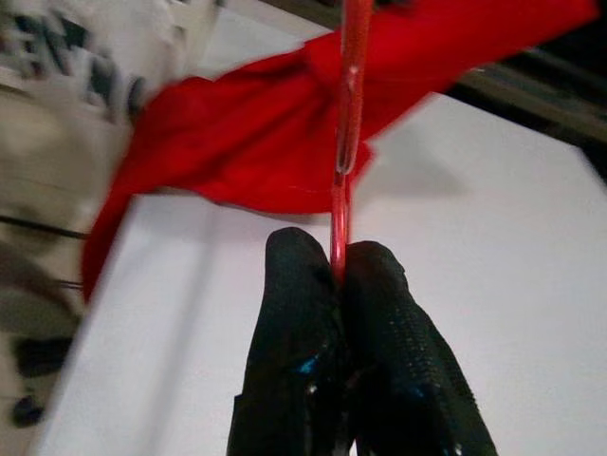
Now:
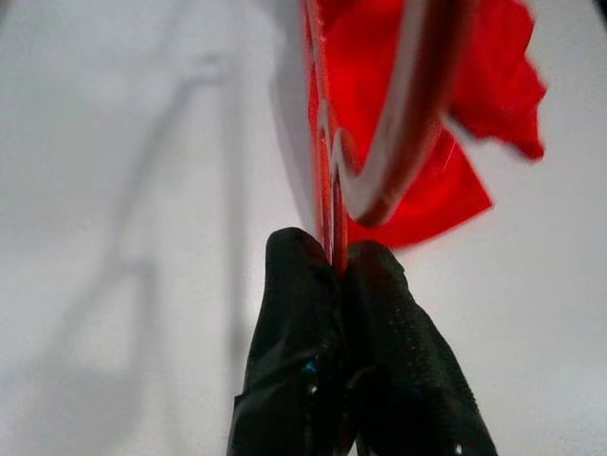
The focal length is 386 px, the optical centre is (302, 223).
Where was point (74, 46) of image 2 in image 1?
[171, 285]
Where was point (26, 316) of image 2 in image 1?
out of view
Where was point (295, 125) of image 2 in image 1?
hidden
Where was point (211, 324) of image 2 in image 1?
out of view
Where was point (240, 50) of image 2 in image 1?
hidden
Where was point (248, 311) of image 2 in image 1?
out of view
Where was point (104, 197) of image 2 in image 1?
[190, 426]
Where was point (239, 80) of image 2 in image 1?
hidden
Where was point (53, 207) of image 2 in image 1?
[151, 440]
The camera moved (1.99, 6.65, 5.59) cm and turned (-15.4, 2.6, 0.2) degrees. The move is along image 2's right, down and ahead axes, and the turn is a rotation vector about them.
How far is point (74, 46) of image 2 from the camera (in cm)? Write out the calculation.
Match in image 1: (171, 285)
Lens distortion: small
With the camera's turn undone = (171, 285) rotated by (15.4, -2.6, -0.2) degrees = (152, 181)
Disparity in y = 181 − 46 = 135 px
Pixels from centre = 181 − 223 = -42 px
Depth = (focal length × move down − pixels from centre × move ahead) ÷ disparity = (386 × 6.65 − (-42) × 5.59) ÷ 135 = (2566.9 − (-234.78)) ÷ 135 = 2801.68 ÷ 135 = 20.8 cm
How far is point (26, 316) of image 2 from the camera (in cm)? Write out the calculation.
Match in image 1: out of view, so can't triangulate
Estimated depth ≈ 15.3 cm
